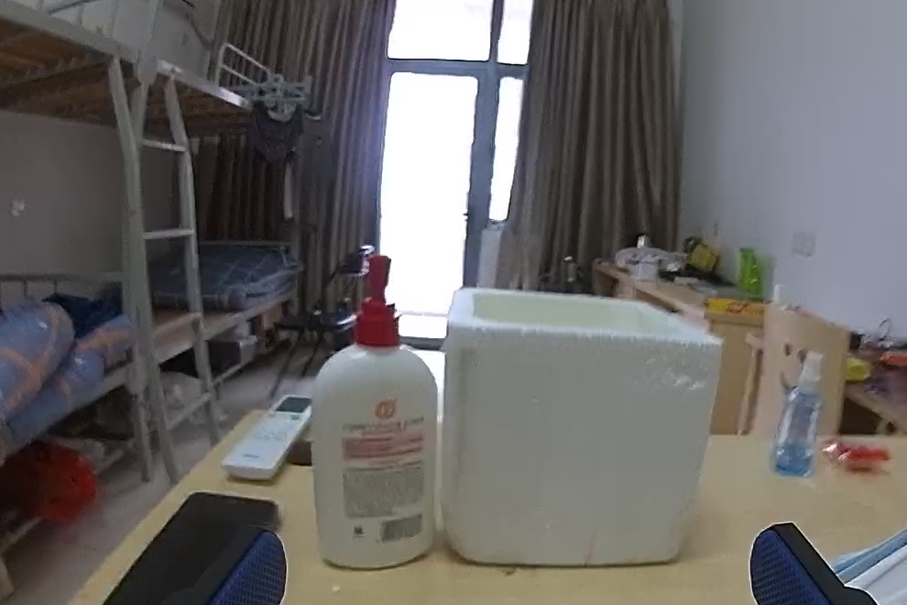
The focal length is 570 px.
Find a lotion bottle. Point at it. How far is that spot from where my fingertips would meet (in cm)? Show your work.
Where the fingertips would meet: at (513, 512), depth ~ 13.1 cm
Lotion bottle: at (376, 451), depth ~ 32.2 cm
Ahead = object depth - fingertip depth = 32.2 - 13.1 = 19.1 cm
Right of the fingertips ~ -8.1 cm
Down from the fingertips ~ 1.6 cm
Total distance = sqrt(ahead**2 + right**2 + down**2) = sqrt(19.1**2 + (-8.1)**2 + 1.6**2) = 20.8 cm
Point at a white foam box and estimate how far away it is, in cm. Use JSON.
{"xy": [574, 423], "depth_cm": 33.9}
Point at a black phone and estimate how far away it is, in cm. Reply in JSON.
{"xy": [183, 556], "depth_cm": 30.0}
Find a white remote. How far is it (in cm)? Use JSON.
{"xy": [270, 442], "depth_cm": 47.1}
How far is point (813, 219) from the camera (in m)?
2.001
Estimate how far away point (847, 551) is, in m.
0.390
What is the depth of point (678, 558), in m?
0.384
